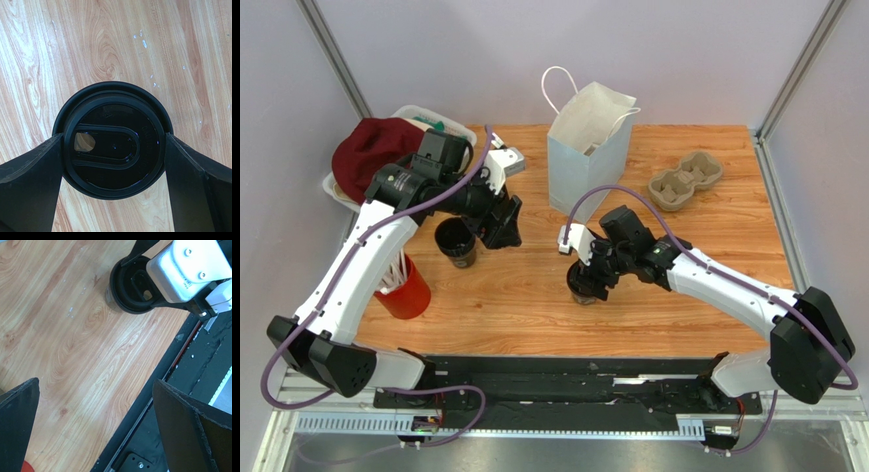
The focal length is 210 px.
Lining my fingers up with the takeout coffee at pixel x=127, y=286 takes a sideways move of 4.4 centimetres to the right.
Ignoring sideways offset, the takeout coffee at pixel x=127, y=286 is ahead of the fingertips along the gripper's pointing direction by 20.0 centimetres.
